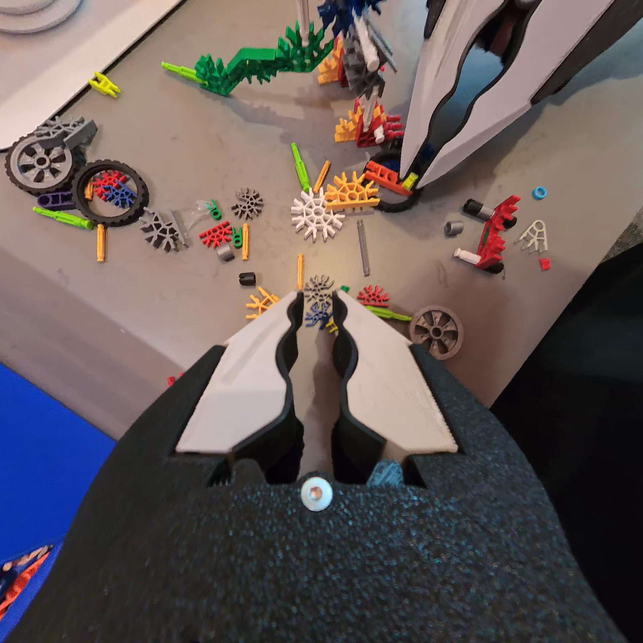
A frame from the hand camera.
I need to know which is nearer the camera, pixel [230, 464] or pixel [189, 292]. Pixel [230, 464]
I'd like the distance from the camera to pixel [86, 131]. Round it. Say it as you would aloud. Seven inches
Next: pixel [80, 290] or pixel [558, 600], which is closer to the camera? Pixel [558, 600]
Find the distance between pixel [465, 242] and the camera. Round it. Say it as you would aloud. Eight inches
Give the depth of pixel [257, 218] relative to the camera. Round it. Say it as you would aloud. Eight inches
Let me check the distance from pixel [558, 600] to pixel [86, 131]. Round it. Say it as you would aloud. Twelve inches
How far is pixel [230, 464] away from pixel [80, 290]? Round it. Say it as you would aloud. Seven inches
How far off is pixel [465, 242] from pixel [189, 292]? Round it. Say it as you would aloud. Eight inches
